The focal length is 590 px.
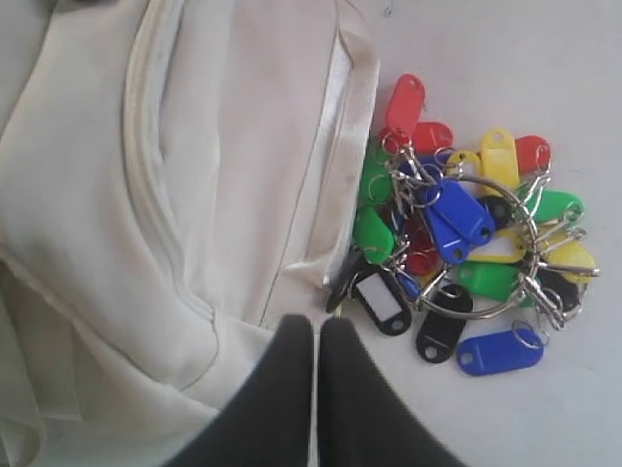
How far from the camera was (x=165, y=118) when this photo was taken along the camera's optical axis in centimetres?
20.1

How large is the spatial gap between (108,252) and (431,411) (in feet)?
0.721

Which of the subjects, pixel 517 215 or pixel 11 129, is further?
pixel 517 215

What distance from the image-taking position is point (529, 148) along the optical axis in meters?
0.358

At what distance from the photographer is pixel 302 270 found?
1.071 feet

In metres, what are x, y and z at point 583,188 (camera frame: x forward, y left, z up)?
(0.358, -0.166, 0.028)

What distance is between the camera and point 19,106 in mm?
194

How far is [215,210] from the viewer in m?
0.304

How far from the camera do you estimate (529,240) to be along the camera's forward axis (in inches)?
13.49

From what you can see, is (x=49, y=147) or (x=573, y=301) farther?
(x=573, y=301)

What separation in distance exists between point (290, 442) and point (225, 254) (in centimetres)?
23.6

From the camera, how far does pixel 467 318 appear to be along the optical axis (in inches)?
13.41

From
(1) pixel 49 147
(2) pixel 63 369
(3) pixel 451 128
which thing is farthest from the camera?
(3) pixel 451 128

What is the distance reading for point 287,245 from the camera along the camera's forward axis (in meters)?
0.327

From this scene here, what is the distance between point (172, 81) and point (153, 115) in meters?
0.015

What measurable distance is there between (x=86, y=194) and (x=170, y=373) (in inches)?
4.01

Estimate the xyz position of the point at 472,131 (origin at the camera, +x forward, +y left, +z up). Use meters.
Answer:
(0.371, -0.102, 0.065)

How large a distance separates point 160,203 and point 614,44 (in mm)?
317

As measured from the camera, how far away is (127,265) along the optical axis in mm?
209

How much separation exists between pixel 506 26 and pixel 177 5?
0.834ft

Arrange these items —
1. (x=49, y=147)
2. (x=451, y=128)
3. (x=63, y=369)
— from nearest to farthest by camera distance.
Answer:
(x=49, y=147), (x=63, y=369), (x=451, y=128)

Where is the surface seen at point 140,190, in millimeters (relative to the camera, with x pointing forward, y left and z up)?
(200, 58, 15)
